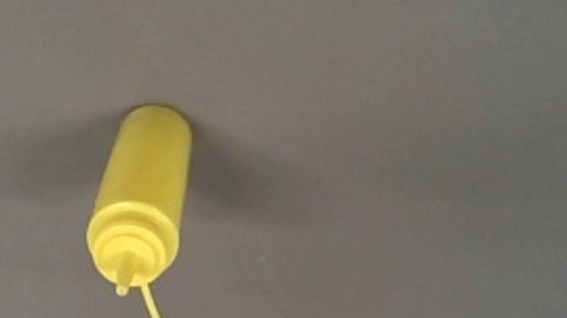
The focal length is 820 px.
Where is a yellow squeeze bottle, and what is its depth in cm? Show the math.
Location: (142, 192)
Endpoints: (89, 231), (178, 234)
Size in the image = sqrt((178 - 89)^2 + (234 - 231)^2) = 89 px
Physical size: about 4.6 cm
Depth = focal length * physical size / size in the image = 820 * 4.6 / 89 = 42.4 cm
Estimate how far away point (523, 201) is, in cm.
54.7
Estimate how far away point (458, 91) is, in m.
0.507
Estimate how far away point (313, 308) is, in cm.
60.8
